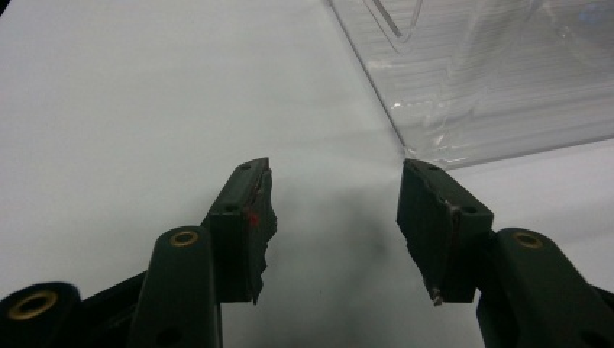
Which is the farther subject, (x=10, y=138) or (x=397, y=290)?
(x=10, y=138)

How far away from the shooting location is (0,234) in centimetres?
11.4

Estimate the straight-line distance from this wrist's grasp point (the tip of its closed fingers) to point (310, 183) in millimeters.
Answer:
16

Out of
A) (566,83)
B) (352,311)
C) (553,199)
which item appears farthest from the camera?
(566,83)

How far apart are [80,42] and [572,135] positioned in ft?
0.829

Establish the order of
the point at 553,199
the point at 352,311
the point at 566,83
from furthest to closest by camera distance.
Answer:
the point at 566,83
the point at 553,199
the point at 352,311

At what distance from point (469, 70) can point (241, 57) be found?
0.119 metres

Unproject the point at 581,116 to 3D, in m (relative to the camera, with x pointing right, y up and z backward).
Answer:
(0.128, 0.027, -0.146)

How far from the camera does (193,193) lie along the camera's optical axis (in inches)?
4.87

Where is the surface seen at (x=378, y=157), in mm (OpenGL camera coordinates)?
(30, 7, -134)

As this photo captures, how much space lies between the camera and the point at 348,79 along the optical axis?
0.522ft

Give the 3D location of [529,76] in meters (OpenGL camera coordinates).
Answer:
(0.114, 0.050, -0.160)

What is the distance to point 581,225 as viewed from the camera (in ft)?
0.386

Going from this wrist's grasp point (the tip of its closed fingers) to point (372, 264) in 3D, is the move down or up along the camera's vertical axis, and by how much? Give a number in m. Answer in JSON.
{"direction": "down", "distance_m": 0.024}

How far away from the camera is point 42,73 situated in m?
0.159

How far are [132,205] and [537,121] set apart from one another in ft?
0.591

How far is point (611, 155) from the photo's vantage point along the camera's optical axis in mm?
134

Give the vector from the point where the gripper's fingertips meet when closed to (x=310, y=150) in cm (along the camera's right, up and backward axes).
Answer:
(-0.8, 1.8, -2.2)

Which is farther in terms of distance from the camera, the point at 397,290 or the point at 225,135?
the point at 225,135

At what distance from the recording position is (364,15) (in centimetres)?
18.8

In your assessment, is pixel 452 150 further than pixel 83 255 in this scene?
Yes

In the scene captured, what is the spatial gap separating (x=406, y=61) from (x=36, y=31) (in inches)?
8.11

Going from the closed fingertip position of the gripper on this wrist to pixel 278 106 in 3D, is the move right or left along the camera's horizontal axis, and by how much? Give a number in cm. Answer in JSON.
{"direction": "left", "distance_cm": 2.3}

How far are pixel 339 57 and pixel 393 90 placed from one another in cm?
3.6

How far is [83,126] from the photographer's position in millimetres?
141

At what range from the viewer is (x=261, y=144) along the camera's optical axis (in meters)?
0.137

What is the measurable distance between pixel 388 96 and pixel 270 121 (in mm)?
59
